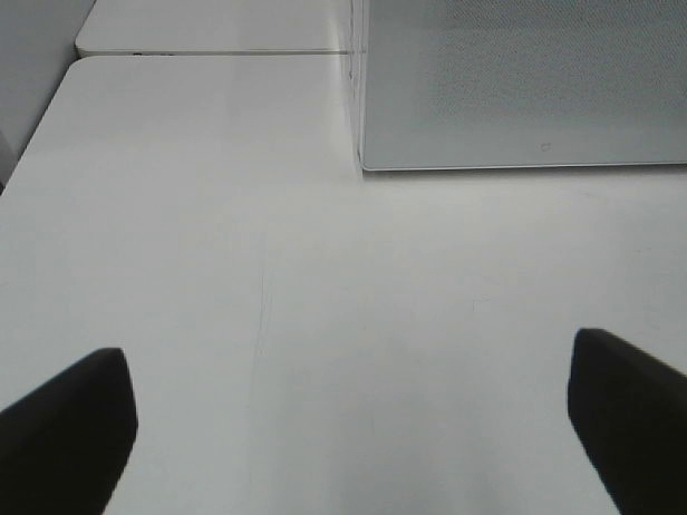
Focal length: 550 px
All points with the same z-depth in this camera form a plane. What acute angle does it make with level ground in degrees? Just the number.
40
